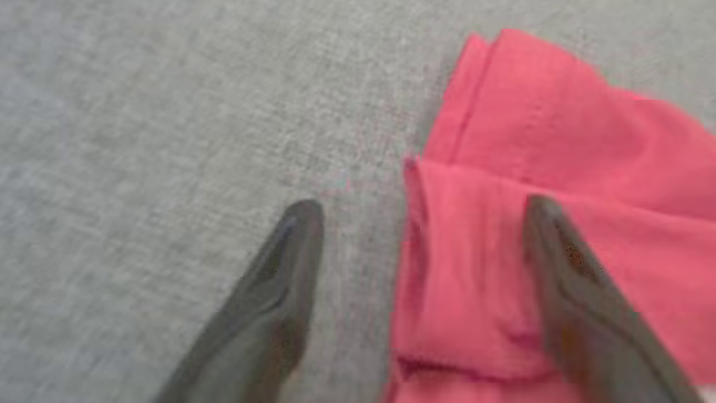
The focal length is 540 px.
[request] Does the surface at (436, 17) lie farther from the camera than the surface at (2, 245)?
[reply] Yes
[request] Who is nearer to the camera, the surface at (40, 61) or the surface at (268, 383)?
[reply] surface at (268, 383)
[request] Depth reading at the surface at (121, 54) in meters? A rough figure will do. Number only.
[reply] 0.10
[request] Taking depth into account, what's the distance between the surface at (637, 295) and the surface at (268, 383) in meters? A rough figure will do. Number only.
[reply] 0.07
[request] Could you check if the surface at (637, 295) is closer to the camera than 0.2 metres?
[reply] Yes
